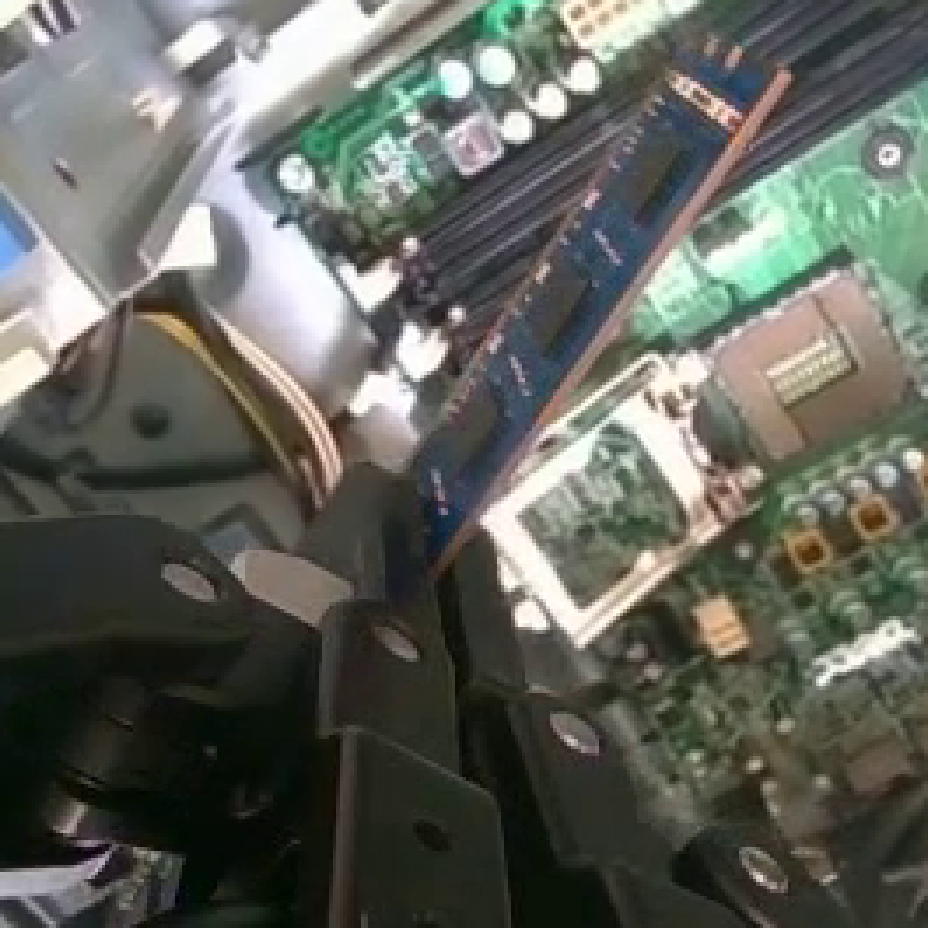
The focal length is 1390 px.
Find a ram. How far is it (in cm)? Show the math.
Position in the image: (600, 285)
Opposite edges: (421, 510), (747, 54)
Size in the image = sqrt((747 - 421)^2 + (510 - 54)^2) = 561 px
Real size: about 5.6 cm
Depth = focal length * real size / size in the image = 1390 * 5.6 / 561 = 13.9 cm
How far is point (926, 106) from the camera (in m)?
0.317
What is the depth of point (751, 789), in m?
0.405
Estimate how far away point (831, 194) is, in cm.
32.7
